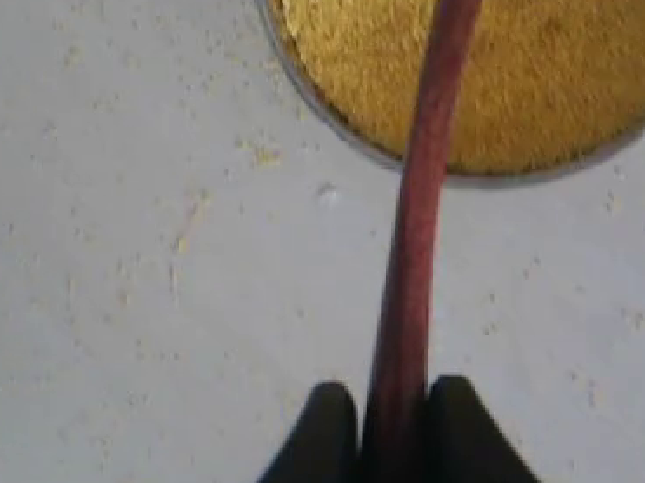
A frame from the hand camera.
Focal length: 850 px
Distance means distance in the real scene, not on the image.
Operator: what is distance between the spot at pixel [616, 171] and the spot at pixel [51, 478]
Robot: Approximately 25.5 centimetres.
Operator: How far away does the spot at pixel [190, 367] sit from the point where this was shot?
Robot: Approximately 33.7 centimetres.
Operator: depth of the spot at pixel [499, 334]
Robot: Approximately 29.1 centimetres.
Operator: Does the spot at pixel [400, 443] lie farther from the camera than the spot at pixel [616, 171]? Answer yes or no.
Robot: No.
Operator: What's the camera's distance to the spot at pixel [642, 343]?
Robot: Approximately 27.4 centimetres.
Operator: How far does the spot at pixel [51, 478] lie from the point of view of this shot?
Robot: Approximately 36.5 centimetres.
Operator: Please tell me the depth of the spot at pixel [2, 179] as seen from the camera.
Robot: Approximately 36.7 centimetres.
